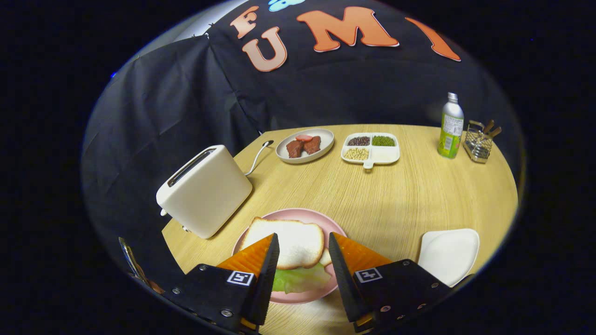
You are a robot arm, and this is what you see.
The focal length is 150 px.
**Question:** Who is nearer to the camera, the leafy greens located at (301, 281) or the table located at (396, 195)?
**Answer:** The leafy greens.

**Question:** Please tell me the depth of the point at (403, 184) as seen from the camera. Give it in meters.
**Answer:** Around 0.276 meters.

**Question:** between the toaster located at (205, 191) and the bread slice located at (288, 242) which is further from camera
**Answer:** The toaster.

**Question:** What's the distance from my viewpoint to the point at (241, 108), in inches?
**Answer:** Around 38.6 inches.

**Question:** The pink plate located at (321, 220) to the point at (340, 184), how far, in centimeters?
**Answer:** Around 12.6 centimeters.

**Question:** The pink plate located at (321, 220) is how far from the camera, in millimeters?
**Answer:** Around 246 millimeters.

